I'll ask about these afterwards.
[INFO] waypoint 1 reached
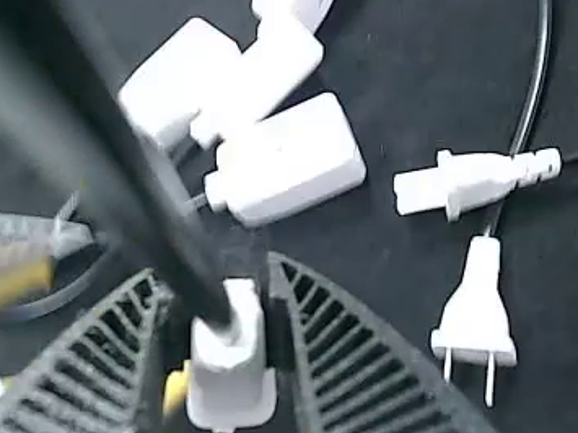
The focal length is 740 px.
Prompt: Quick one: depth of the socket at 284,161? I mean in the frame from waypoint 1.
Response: Estimated at 26 centimetres.

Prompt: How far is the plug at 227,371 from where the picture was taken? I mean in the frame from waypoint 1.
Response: 12 centimetres from the camera.

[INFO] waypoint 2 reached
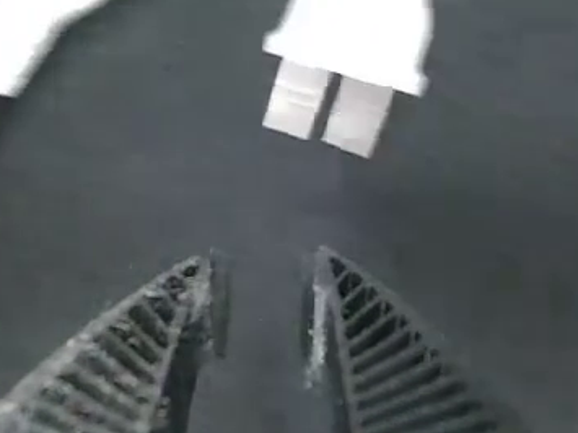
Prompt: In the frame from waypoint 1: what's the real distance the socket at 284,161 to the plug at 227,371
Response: Around 15 centimetres, point to point.

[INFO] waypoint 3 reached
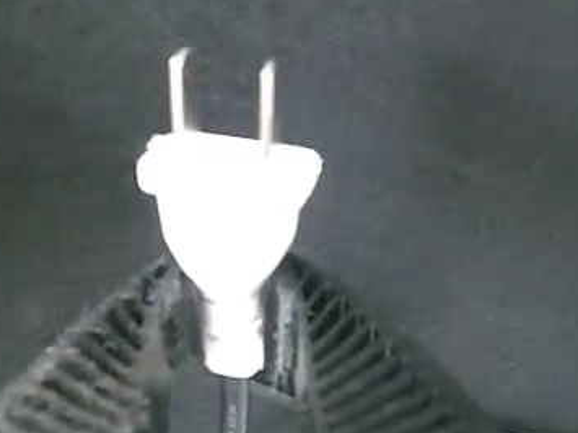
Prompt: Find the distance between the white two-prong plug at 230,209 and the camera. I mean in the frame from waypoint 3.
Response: 11 centimetres.

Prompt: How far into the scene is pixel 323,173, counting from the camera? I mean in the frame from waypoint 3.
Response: That's 20 centimetres.

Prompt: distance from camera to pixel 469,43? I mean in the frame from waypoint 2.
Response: That's 14 centimetres.

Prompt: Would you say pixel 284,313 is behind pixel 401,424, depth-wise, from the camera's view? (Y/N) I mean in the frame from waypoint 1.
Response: Y

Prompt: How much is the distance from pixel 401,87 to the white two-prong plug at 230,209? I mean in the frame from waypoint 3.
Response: I'd say 10 centimetres.

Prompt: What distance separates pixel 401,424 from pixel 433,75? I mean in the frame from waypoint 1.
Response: roughly 21 centimetres

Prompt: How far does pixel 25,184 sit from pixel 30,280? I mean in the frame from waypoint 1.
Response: Around 12 centimetres.

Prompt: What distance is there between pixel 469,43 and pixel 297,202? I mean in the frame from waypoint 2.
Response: Somewhere around 5 centimetres.

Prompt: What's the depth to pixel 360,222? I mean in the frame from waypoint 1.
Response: 26 centimetres, roughly.

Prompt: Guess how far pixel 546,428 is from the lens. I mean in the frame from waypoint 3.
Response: 22 centimetres, roughly.

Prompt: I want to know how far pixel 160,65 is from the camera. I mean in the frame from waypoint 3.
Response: About 19 centimetres from the camera.

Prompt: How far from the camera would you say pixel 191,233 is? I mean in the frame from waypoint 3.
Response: It's roughly 11 centimetres from the lens.

